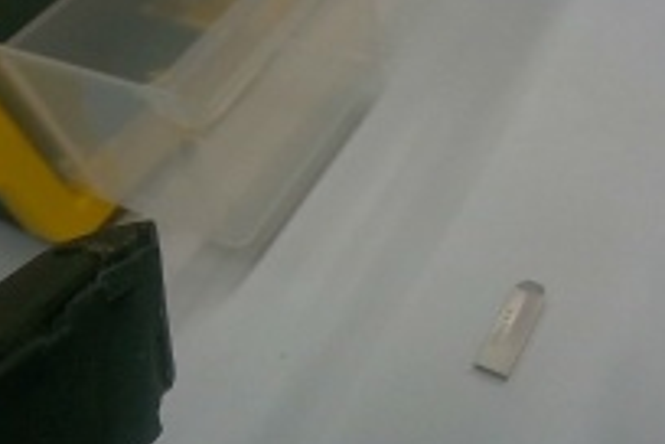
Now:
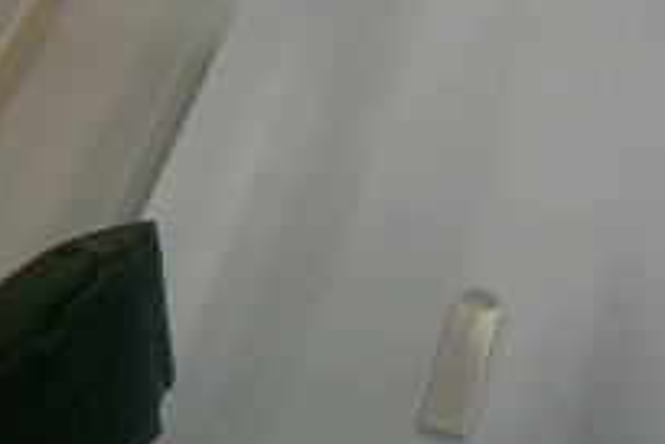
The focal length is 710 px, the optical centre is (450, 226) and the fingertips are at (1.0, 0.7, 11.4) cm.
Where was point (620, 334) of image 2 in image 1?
[635, 325]
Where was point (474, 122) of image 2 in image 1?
[551, 170]
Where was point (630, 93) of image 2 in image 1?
out of view
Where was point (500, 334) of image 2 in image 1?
[544, 313]
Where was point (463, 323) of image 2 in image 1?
[517, 302]
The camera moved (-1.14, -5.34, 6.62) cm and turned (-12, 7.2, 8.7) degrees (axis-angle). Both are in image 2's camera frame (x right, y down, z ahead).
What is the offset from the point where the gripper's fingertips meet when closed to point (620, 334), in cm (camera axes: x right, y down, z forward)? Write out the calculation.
In image 1: (635, 325)
Lens distortion: small
Corrected for the turn = (635, 325) rotated by (12, -7.2, -8.7) degrees = (543, 154)
Disparity in y = 154 - 334 = -180 px
Pixels from centre = 154 - 226 = -72 px
Depth = (focal length * move down - pixels from centre * move ahead) / disparity = (710 * (-5.34) - (-72) * 6.62) / (-180) = (-3791.4 - (-476.64)) / (-180) = -3314.76 / (-180) = 18.4 cm
Right of the camera = (x - centre x) * depth / focal length = (620 - 450) * 18.4 / 710 = 4.4 cm
Down from the camera = (y - centre y) * depth / focal length = (334 - 226) * 18.4 / 710 = 2.8 cm
From the fingertips = (right, down, depth) - fingertips = (4.4, 2.8, 18.4) - (1.0, 0.7, 11.4) = (3.4, 2.1, 7.0) cm
Would the fingertips close on that exact spot? no
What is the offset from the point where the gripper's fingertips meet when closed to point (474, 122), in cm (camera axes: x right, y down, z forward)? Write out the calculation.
In image 1: (551, 170)
Lens distortion: small
Corrected for the turn = (551, 170) rotated by (12, -7.2, -8.7) degrees = (442, 9)
Disparity in y = 9 - 122 = -113 px
Pixels from centre = 9 - 226 = -217 px
Depth = (focal length * move down - pixels from centre * move ahead) / disparity = (710 * (-5.34) - (-217) * 6.62) / (-113) = (-3791.4 - (-1436.54)) / (-113) = -2354.86 / (-113) = 20.8 cm
Right of the camera = (x - centre x) * depth / focal length = (474 - 450) * 20.8 / 710 = 0.7 cm
Down from the camera = (y - centre y) * depth / focal length = (122 - 226) * 20.8 / 710 = -3.0 cm
From the fingertips = (right, down, depth) - fingertips = (0.7, -3.0, 20.8) - (1.0, 0.7, 11.4) = (-0.3, -3.7, 9.4) cm
Would the fingertips close on that exact spot? no
